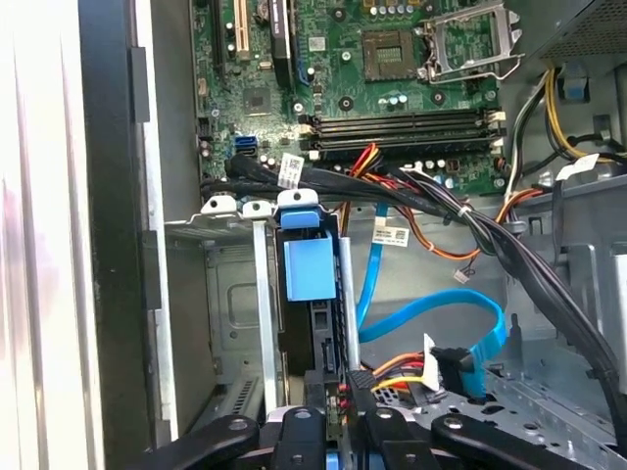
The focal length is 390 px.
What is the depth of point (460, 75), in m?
0.312
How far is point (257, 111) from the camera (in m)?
0.311
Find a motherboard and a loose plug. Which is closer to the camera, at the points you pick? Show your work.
Motherboard: at (392, 79), depth ≈ 31.4 cm
Loose plug: at (443, 361), depth ≈ 13.0 cm
Comparison: 13.0 < 31.4
Closer to the camera: loose plug
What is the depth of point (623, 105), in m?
0.323
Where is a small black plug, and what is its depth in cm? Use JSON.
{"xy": [358, 380], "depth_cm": 14.5}
